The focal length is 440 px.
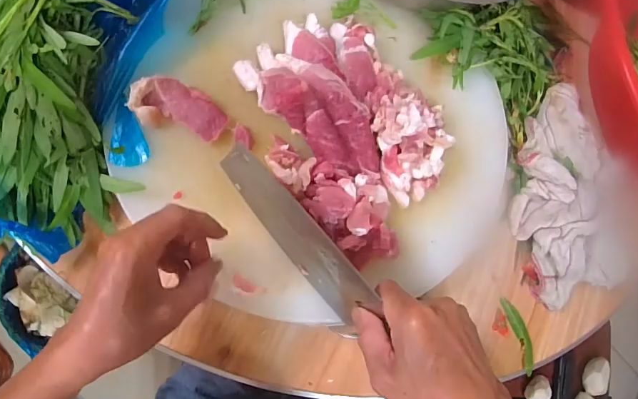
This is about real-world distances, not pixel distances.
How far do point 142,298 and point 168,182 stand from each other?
15.0 cm

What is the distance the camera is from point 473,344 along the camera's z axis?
11.32 inches

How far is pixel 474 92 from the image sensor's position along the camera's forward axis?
45.7 centimetres

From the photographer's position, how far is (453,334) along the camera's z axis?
28.2 cm

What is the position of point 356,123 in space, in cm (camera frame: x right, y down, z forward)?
(3.6, -6.9, 40.3)

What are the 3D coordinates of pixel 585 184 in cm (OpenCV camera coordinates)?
(30.7, -1.1, 43.1)

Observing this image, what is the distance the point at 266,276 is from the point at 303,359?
92 millimetres

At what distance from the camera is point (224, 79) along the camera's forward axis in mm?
427

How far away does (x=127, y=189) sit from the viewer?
1.240 feet

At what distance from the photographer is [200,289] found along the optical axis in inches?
12.12

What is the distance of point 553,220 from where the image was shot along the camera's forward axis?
42.2cm

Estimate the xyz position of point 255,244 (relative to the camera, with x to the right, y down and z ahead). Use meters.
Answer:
(-0.057, 0.041, 0.392)

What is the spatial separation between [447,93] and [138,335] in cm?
37.8

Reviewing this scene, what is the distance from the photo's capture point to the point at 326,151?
15.85 inches

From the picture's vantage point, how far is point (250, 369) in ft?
1.287
